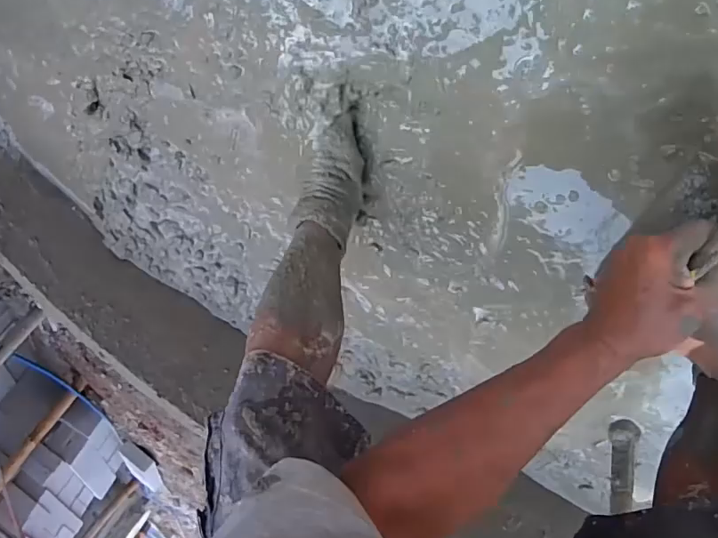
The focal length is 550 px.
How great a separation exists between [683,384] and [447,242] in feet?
1.429

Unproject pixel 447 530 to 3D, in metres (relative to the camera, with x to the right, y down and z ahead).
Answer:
(0.054, 0.172, 0.328)

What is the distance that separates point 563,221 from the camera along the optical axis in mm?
673

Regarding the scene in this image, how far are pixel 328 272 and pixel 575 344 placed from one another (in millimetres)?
375

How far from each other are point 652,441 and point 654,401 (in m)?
0.103

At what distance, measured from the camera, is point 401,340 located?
941 millimetres

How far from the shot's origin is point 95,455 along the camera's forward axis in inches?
92.38

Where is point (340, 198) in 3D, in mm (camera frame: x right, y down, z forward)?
(-24, -91, 710)

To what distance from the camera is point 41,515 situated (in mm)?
2057

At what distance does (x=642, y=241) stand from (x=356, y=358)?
69.4 cm

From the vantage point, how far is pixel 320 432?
51.7 cm

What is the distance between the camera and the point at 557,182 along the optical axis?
0.645 metres

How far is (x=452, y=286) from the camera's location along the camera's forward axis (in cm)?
83.1

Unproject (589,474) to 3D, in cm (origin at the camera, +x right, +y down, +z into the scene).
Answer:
(44.2, 41.8, 96.4)

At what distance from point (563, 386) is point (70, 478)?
2.552 meters

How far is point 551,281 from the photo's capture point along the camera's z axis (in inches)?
29.11

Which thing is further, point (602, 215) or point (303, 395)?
point (602, 215)

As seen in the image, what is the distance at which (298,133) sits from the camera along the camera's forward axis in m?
0.699

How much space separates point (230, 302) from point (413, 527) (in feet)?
2.308
